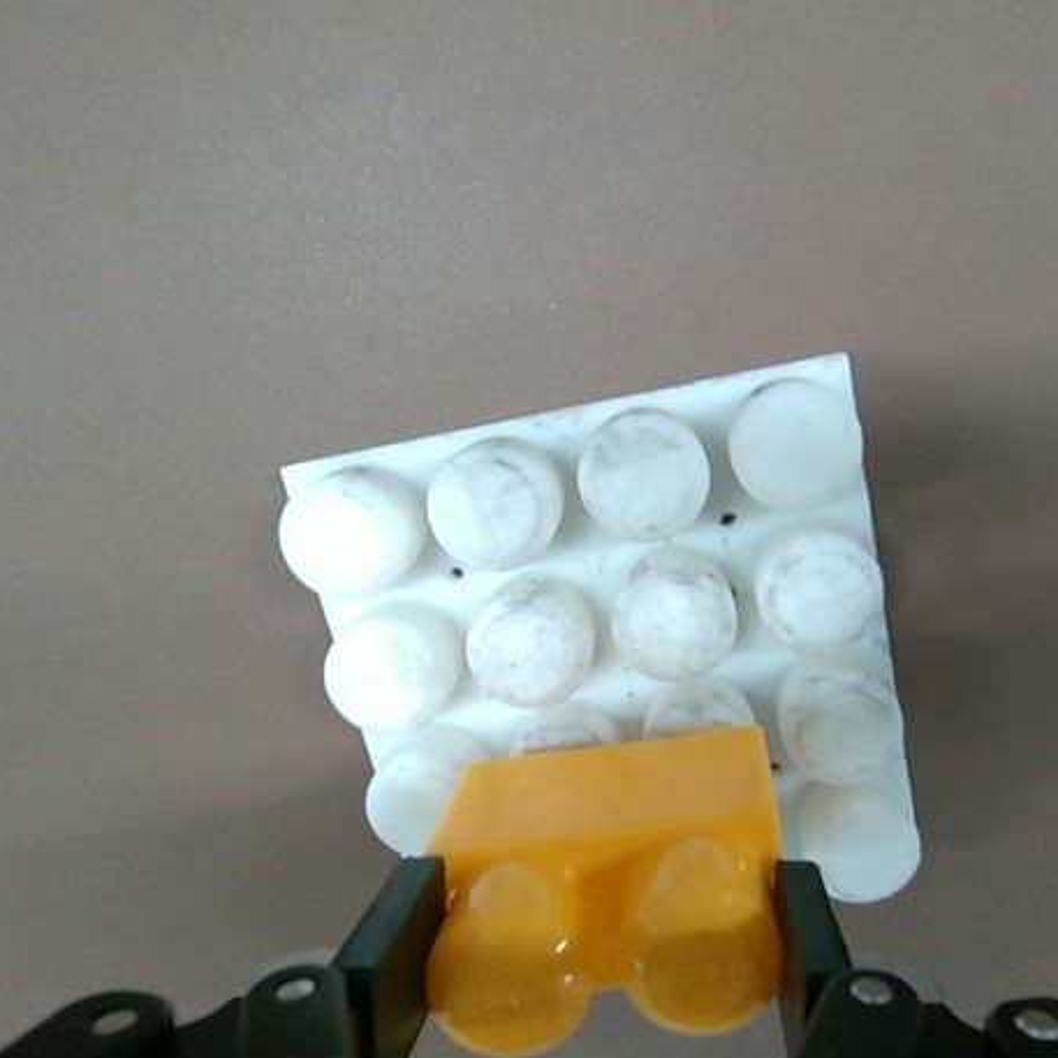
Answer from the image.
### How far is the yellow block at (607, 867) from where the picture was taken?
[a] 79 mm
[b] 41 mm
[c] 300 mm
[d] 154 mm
[d] 154 mm

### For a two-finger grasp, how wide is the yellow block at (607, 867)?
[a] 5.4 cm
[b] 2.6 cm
[a] 5.4 cm

